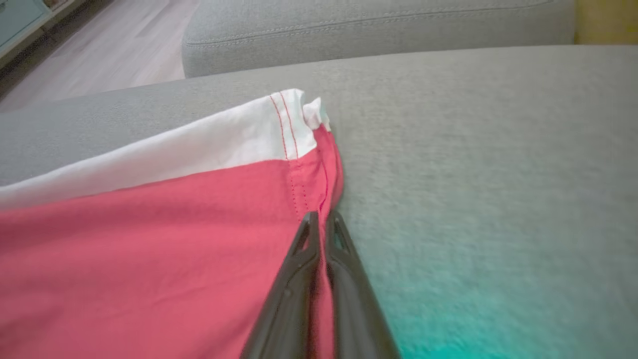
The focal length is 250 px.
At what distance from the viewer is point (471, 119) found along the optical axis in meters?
0.129

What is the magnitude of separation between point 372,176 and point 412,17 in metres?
0.284

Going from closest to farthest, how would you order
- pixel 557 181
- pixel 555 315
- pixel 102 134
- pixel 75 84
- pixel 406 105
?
pixel 555 315 < pixel 557 181 < pixel 406 105 < pixel 102 134 < pixel 75 84

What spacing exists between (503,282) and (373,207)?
52 millimetres

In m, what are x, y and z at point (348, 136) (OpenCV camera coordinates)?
(0.016, -0.034, 0.134)

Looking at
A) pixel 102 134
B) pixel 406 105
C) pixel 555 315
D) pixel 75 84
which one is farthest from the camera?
pixel 75 84

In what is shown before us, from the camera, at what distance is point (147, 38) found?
54.46 inches

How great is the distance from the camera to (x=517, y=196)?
3.96 inches

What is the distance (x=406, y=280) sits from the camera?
3.30 inches

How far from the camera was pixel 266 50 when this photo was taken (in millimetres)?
338

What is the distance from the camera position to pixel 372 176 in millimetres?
116

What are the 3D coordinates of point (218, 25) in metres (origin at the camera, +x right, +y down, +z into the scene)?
(-0.151, -0.260, 0.360)

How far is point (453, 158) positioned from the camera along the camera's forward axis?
0.379 ft

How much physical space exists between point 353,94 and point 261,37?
0.841 ft

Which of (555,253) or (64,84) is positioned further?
(64,84)

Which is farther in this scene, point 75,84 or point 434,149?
point 75,84

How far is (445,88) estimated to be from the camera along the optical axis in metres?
0.148

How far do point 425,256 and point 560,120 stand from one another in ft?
0.363

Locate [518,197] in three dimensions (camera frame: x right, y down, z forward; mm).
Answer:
(83, -1, 101)

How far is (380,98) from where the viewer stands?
0.150m

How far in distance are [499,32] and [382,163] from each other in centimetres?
30.7

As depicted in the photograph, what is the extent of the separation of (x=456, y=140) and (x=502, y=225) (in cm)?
4.9

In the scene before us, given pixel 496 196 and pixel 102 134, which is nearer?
pixel 496 196
